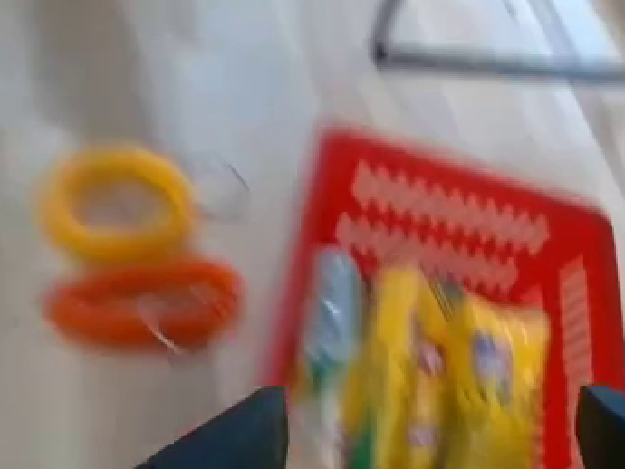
**Relative to the gripper in the camera image, which side does the orange coil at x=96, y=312 leave unoccupied, left or right?**
right

**If the gripper moves right in the camera's view, relative to the orange coil is it heading toward it or away from it?**
away from it

